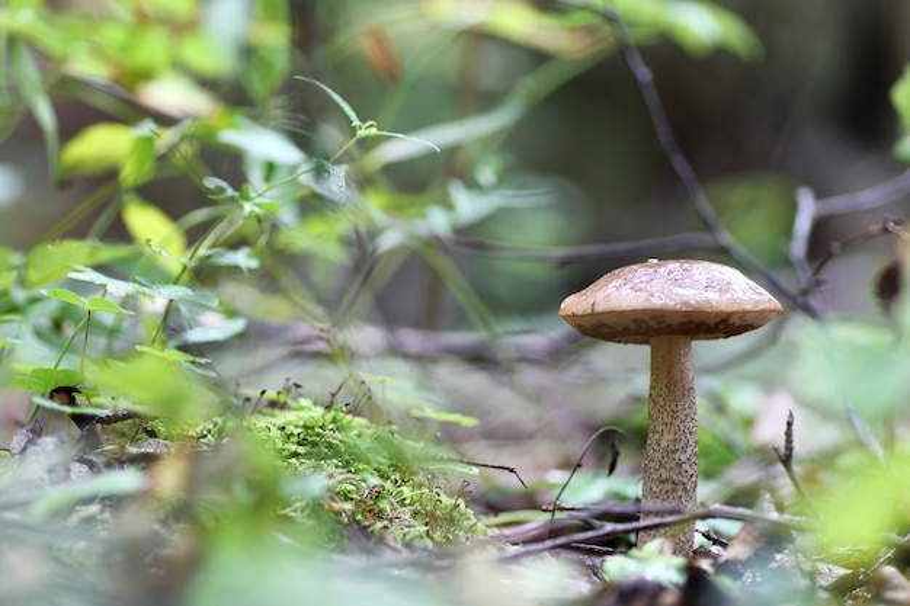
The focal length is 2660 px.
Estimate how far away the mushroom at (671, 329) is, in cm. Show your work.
Opposite edges: (676, 259), (676, 554)
Real span: about 10.6 cm
Span in the image = 554 - 259 = 295 px
Depth = focal length * real span / span in the image = 2660 * 10.6 / 295 = 95.6 cm
